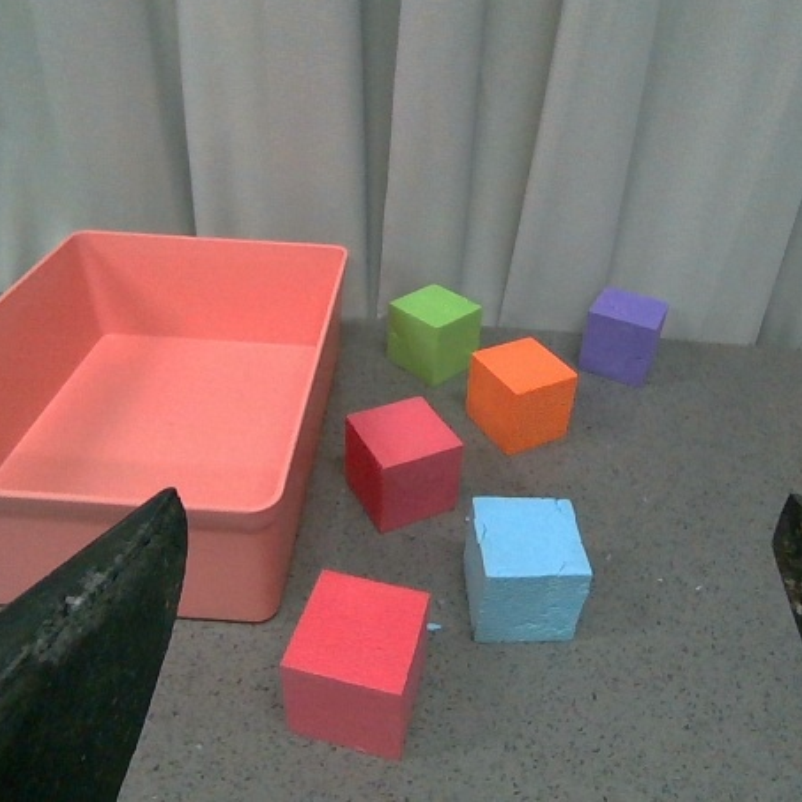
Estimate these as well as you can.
**Tell me how wide the green cube at (x=434, y=323) is.
A) 3.3 inches B) 0.4 inches C) 1.6 inches D) 0.8 inches**
A

**For the green cube at (x=434, y=323) and the block at (x=351, y=668), which is farther from the camera?
A) the green cube B) the block**
A

**what's the real distance the block at (x=351, y=668) to the green cube at (x=434, y=323)
A) 13.5 inches B) 27.7 inches C) 56.9 inches D) 6.6 inches**
A

